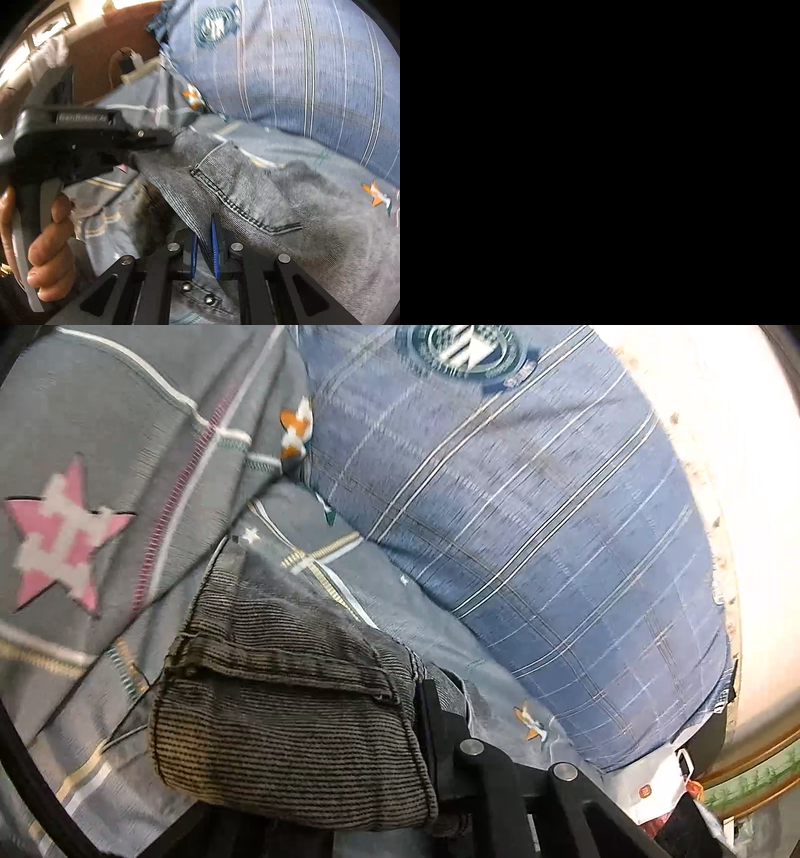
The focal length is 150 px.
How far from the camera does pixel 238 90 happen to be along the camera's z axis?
32.2 centimetres

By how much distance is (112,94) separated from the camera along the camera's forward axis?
0.39 m

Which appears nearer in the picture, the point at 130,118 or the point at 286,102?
the point at 286,102

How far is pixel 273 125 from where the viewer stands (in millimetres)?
312

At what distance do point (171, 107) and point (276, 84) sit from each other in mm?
267

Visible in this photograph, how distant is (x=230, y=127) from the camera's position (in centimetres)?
32.8

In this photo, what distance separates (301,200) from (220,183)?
0.12m

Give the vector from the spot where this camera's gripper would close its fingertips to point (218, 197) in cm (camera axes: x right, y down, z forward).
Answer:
(1.3, -1.7, 0.3)

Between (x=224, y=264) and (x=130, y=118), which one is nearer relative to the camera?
(x=224, y=264)

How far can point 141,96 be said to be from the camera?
0.37 metres

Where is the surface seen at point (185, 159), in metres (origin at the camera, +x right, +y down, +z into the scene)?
(-0.015, -0.014, 0.140)

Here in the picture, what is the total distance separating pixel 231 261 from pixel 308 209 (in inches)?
5.97

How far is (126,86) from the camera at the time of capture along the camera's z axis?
404 millimetres

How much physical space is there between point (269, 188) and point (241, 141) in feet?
0.51

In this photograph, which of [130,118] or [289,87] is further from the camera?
[130,118]

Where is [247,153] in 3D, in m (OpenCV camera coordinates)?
(0.078, -0.037, 0.257)

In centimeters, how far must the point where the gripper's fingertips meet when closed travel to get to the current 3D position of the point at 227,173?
4.5

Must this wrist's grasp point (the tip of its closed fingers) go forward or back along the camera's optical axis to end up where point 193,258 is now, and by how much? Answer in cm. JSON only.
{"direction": "back", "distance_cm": 4.9}

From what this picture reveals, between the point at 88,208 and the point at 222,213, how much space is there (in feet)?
0.87

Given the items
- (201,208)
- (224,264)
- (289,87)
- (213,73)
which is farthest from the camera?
(213,73)

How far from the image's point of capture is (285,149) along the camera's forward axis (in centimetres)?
24.2

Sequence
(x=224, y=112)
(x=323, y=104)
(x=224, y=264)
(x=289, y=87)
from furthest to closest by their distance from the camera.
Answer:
1. (x=224, y=112)
2. (x=289, y=87)
3. (x=323, y=104)
4. (x=224, y=264)

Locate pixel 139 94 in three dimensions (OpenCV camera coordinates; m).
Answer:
(-0.180, -0.229, 0.373)

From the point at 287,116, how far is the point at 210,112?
22.4 cm

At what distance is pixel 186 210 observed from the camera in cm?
11.4

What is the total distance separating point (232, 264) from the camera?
0.221 feet

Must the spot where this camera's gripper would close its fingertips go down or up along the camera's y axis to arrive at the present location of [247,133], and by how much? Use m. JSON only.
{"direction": "up", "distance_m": 0.119}
